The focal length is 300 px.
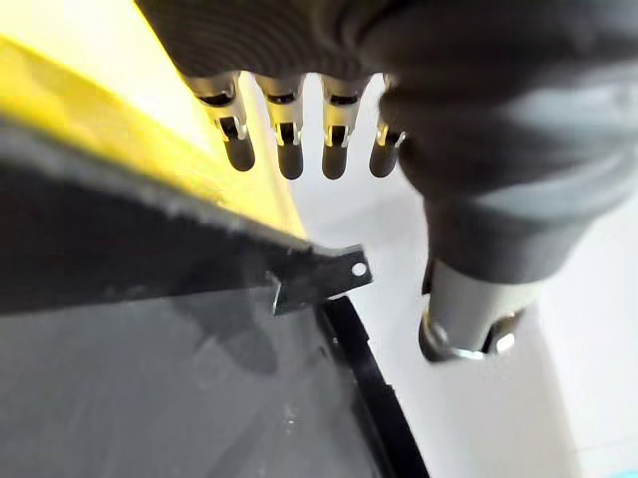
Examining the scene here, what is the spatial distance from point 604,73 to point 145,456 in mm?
128

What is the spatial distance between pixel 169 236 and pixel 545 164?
0.090 metres

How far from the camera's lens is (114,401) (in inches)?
2.80

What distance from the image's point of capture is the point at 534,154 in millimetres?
55

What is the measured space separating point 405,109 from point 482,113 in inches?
0.61

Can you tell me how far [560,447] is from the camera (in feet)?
1.695

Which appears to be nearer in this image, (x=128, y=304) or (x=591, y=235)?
(x=128, y=304)

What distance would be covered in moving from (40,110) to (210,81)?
57mm

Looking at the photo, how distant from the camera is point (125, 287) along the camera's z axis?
78mm

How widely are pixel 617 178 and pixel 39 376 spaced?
13.6cm

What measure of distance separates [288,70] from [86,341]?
0.078 meters

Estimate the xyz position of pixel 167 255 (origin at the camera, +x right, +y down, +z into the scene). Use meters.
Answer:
(-0.045, 0.002, 0.084)

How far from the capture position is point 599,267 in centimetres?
51.0

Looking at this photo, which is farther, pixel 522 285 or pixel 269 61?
pixel 522 285

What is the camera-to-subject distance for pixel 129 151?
0.121m

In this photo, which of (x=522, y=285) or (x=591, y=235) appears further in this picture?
(x=591, y=235)

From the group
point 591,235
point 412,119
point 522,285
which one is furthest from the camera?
point 591,235

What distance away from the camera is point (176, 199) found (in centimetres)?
7.8

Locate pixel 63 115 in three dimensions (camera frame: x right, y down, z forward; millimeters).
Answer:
(-86, -43, 97)

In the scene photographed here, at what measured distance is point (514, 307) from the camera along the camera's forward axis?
0.115 m

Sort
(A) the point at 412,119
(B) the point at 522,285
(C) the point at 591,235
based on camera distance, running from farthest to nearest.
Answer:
(C) the point at 591,235, (B) the point at 522,285, (A) the point at 412,119

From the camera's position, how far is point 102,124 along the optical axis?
0.381 feet

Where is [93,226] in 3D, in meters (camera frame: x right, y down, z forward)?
(-0.052, -0.005, 0.066)
